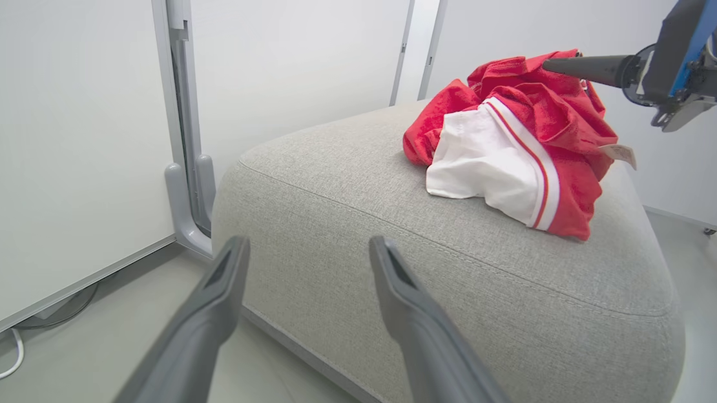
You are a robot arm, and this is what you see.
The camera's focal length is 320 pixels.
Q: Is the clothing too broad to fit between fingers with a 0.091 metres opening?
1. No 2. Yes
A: 2
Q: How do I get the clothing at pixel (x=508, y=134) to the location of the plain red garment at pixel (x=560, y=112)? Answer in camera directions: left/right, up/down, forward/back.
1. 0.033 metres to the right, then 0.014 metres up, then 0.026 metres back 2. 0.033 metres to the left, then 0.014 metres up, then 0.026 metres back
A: 1
